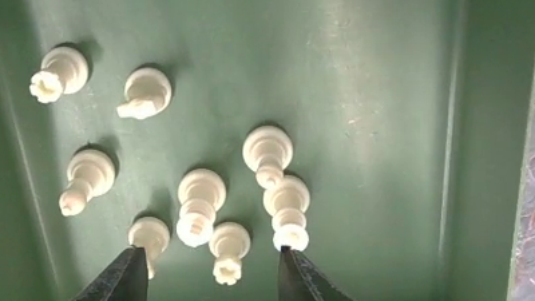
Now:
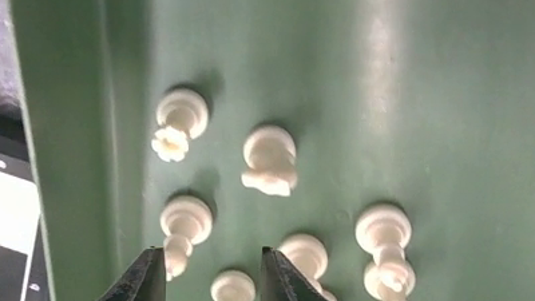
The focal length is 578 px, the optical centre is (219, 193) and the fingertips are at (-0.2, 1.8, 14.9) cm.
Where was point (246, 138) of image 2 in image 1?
[125, 82]
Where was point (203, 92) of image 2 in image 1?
[81, 49]
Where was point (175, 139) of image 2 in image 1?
[50, 82]
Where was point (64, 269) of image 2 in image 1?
out of view
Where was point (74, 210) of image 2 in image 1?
out of view
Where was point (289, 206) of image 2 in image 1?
[181, 144]
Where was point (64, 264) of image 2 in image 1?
out of view
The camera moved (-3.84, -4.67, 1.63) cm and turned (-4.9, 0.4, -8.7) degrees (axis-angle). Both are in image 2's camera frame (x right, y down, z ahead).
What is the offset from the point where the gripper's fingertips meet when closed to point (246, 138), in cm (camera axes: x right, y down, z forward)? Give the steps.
Match in image 1: (125, 82)
Lens distortion: small
Without the rotation = (125, 82) rotated by (4.9, -0.4, 8.7) degrees = (141, 16)
Shift in y = 16 − 138 = -122 px
Pixels from centre = 16 − 193 = -177 px
Depth = (focal length × move down − pixels from centre × move ahead) ÷ shift = (578 × (-4.67) − (-177) × 1.63) ÷ (-122) = (-2699.26 − (-288.51)) ÷ (-122) = -2410.75 ÷ (-122) = 19.8 cm
Right of the camera = (x − centre x) × depth ÷ focal length = (246 − 219) × 19.8 ÷ 578 = 0.9 cm
Down from the camera = (y − centre y) × depth ÷ focal length = (138 − 193) × 19.8 ÷ 578 = -1.9 cm
Offset = (right, down, depth) − fingertips = (0.9, -1.9, 19.8) − (-0.2, 1.8, 14.9) = (1.1, -3.7, 4.9) cm
Between the fingers? no
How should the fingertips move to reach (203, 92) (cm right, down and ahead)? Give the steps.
Match in image 1: (81, 49)
Lens distortion: small
Without the rotation = (81, 49) rotated by (4.9, -0.4, 8.7) degrees = (101, -25)
Shift in y = -25 − 92 = -117 px
Pixels from centre = -25 − 193 = -218 px
Depth = (focal length × move down − pixels from centre × move ahead) ÷ shift = (578 × (-4.67) − (-218) × 1.63) ÷ (-117) = (-2699.26 − (-355.34)) ÷ (-117) = -2343.92 ÷ (-117) = 20.0 cm
Right of the camera = (x − centre x) × depth ÷ focal length = (203 − 219) × 20.0 ÷ 578 = -0.6 cm
Down from the camera = (y − centre y) × depth ÷ focal length = (92 − 193) × 20.0 ÷ 578 = -3.5 cm
Offset = (right, down, depth) − fingertips = (-0.6, -3.5, 20.0) − (-0.2, 1.8, 14.9) = (-0.4, -5.3, 5.1) cm
Between the fingers? no
